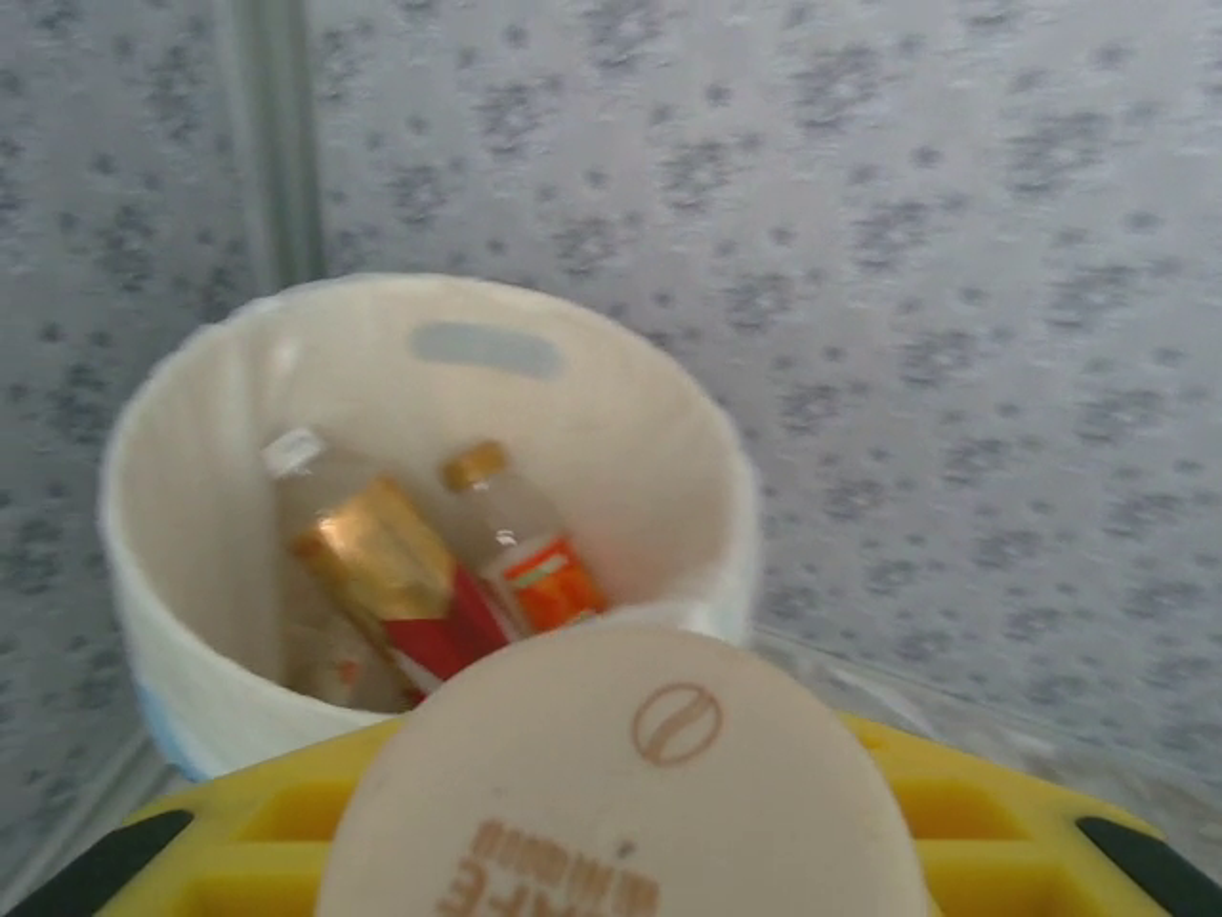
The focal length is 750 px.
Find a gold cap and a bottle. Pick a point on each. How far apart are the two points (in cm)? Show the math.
Gold cap: pixel (478, 463), depth ≈ 47.1 cm
Bottle: pixel (388, 572), depth ≈ 39.4 cm
Difference in the image plane ≈ 6.6 cm
Depth difference = 47.1 - 39.4 = 7.7 cm
Distance = √(difference in the image plane² + depth difference²) = √(6.6² + 7.7²) = 10.1 cm
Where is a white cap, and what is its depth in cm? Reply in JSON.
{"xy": [608, 772], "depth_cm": 5.5}
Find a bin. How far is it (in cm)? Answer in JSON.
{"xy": [413, 367], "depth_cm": 43.9}
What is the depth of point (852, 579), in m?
0.605
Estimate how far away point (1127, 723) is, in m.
0.626
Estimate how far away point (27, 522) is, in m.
0.389
